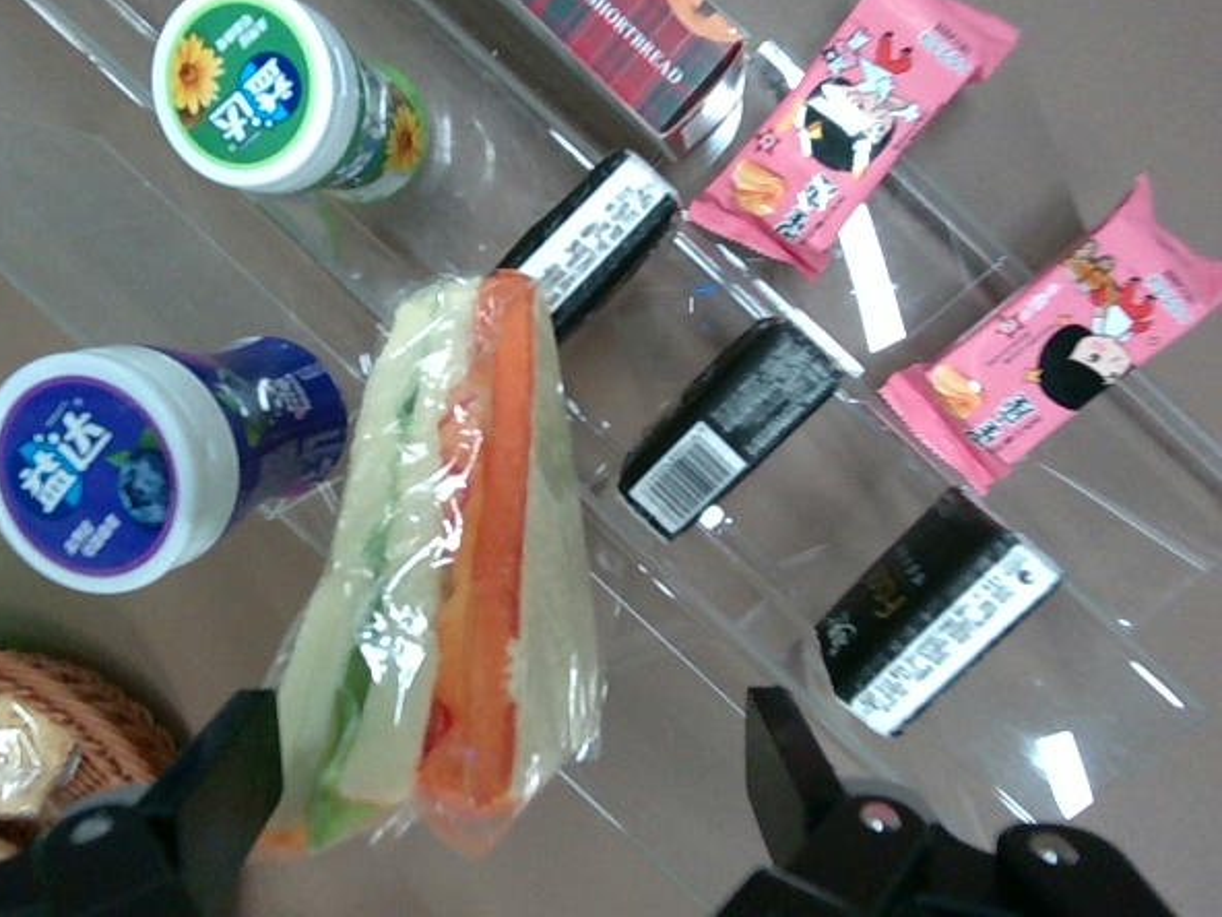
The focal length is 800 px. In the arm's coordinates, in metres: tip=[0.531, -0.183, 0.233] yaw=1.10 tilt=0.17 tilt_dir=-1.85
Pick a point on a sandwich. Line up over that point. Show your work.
Sandwich: pixel (459, 566)
Where the gripper would land: (520, 695)
Offset right in the image ≈ -0.014 m
Offset up in the image ≈ 0.022 m
Image right, in the arm's axes = (cos(yaw), sin(yaw)) = (cos(1.10), sin(1.10)) = (0.454, 0.891)
Image up, in the arm's axes = (-sin(yaw), cos(yaw)) = (-0.891, 0.454)
Move = offset right × image right + offset up × image up = -0.014 × (0.454, 0.891) + 0.022 × (-0.891, 0.454) = (-0.026, -0.002) m
Goal = tip + move = (0.531, -0.183) + (-0.026, -0.002) = (0.505, -0.185) m
Length of the move = √((-0.026)² + (-0.002)²) = 0.026 m
Lined up before the move (within 0.02 m)? 0.026 ≥ 0.02, so no
